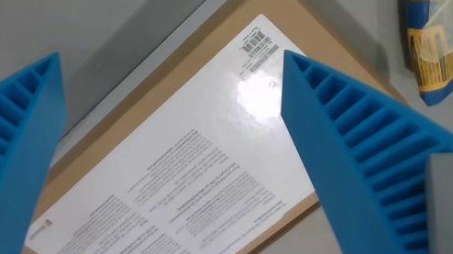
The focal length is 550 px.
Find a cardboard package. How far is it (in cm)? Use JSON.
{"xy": [189, 175], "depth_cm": 39.3}
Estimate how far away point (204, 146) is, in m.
0.38
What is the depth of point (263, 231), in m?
0.42
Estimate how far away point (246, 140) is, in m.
0.38
